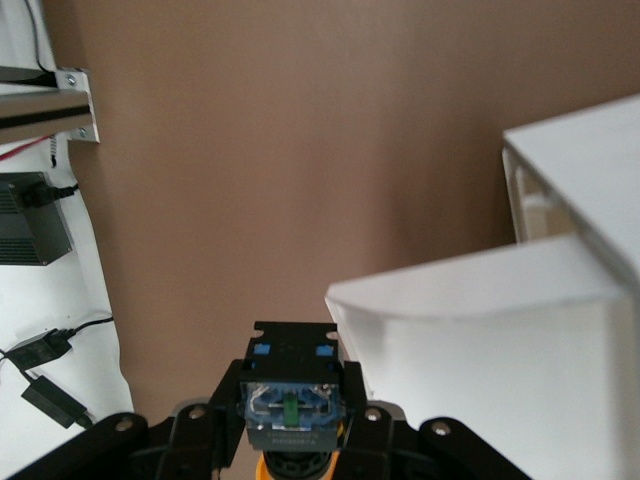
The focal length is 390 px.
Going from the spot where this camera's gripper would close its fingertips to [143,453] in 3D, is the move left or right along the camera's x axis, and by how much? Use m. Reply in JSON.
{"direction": "left", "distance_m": 0.039}

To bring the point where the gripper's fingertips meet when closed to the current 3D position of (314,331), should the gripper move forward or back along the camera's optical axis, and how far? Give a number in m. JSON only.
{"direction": "back", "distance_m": 0.021}

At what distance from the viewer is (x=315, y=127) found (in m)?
0.425

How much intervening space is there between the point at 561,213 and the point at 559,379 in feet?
0.354

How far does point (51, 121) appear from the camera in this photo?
407 mm

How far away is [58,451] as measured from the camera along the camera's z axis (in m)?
0.099

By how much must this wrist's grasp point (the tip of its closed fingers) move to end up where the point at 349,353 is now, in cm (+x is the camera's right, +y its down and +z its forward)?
(3.0, 2.2, 11.7)

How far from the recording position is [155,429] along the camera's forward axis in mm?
117

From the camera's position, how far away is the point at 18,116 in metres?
0.366

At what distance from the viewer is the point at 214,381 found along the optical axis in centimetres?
63.3

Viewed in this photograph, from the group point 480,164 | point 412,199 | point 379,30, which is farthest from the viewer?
point 412,199

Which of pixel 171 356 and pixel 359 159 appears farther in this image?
pixel 171 356

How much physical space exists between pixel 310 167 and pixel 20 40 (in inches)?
14.57

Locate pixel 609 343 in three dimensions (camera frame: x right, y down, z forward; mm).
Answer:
(167, 59, 223)

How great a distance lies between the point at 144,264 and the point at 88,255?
0.093 metres

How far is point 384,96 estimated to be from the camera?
15.64 inches

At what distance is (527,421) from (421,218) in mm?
234

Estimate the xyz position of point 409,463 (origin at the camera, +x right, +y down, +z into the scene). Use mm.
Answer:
(24, 60, 104)

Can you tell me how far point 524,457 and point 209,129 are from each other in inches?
17.36

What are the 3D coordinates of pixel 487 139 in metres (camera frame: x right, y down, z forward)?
(0.169, -0.105, 0.396)

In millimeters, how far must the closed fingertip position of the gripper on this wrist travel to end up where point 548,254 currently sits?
147

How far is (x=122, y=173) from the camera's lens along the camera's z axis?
1.633 ft

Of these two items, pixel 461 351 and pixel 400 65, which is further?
pixel 400 65

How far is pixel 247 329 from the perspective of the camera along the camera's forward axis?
0.569 meters

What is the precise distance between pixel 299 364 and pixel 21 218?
542mm

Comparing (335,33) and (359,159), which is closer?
(335,33)

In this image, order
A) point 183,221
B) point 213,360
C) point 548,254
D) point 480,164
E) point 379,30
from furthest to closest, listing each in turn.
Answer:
1. point 213,360
2. point 183,221
3. point 480,164
4. point 379,30
5. point 548,254
